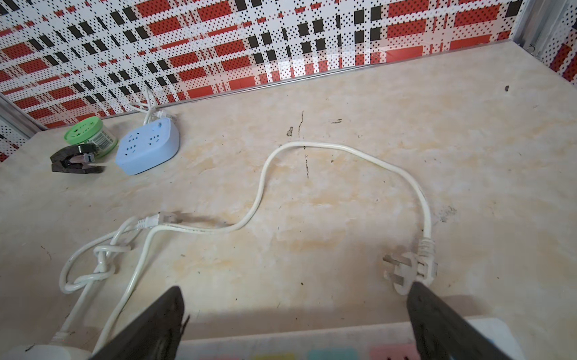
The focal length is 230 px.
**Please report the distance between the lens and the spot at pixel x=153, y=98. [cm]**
59.5 centimetres

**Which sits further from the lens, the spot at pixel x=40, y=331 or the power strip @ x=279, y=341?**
the spot at pixel x=40, y=331

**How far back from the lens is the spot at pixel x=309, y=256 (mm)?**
234 millimetres

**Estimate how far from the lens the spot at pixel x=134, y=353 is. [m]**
0.070 metres

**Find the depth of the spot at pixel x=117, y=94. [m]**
0.593 metres

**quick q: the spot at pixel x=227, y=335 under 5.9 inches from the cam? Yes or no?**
no

